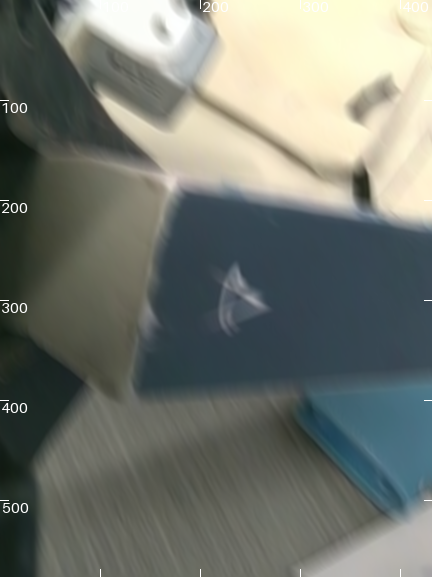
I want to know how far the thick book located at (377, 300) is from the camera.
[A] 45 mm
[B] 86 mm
B
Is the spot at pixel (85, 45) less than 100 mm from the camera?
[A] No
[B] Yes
A
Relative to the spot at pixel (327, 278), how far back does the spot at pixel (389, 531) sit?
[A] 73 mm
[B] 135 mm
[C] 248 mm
C
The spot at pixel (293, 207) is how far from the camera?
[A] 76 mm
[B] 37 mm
A
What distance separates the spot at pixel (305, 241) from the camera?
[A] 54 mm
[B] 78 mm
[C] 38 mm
B
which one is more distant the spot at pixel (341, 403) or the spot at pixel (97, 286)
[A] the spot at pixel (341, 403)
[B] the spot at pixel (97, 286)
A
